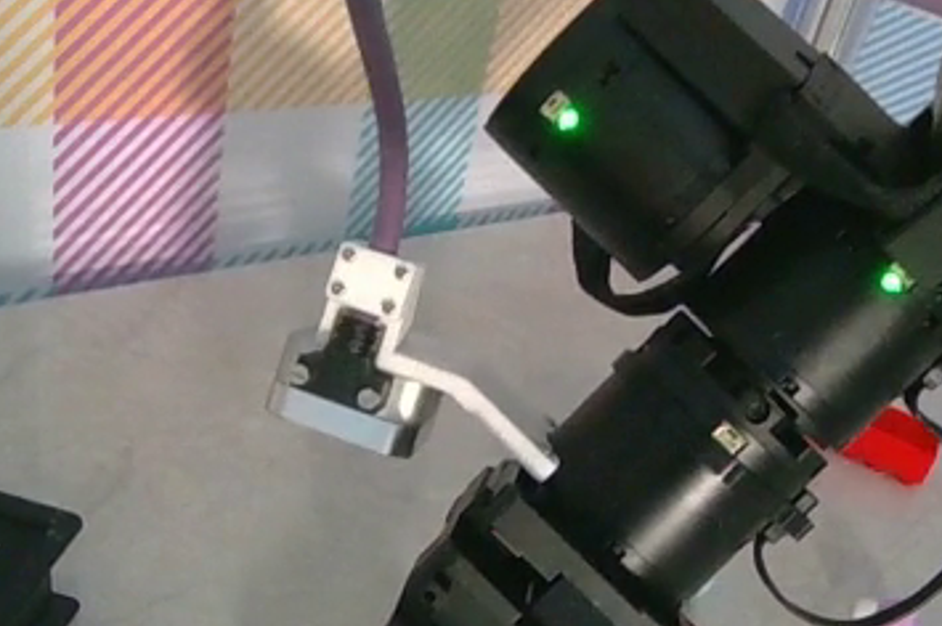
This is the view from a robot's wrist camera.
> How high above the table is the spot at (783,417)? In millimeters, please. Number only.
167
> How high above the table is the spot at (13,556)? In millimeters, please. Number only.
41
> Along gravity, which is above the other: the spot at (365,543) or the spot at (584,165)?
spot at (584,165)
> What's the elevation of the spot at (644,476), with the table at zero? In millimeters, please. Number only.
147
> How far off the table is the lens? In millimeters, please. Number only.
299
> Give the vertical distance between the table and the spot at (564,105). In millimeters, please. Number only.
218
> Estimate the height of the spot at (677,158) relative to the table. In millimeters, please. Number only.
216
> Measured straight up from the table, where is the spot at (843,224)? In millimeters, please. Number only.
210
